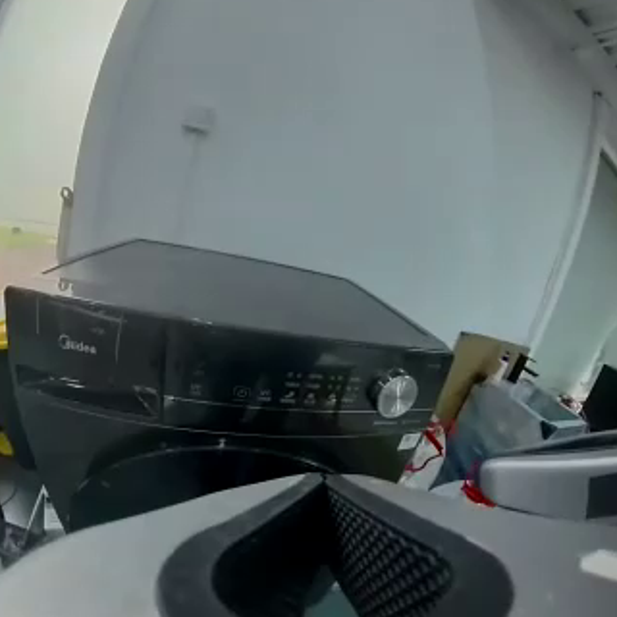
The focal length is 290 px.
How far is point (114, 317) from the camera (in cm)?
25.3
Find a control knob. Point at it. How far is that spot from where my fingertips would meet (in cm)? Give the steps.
Where the fingertips would meet: pixel (334, 470), depth ≈ 11.0 cm
Control knob: pixel (392, 390), depth ≈ 35.4 cm
Ahead = object depth - fingertip depth = 35.4 - 11.0 = 24.4 cm
Right of the fingertips ≈ 8.9 cm
Down from the fingertips ≈ 1.4 cm
Total distance = sqrt(ahead^2 + right^2 + down^2) = sqrt(24.4^2 + 8.9^2 + 1.4^2) = 26.0 cm
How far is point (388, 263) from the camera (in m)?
1.09
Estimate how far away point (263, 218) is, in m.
0.92
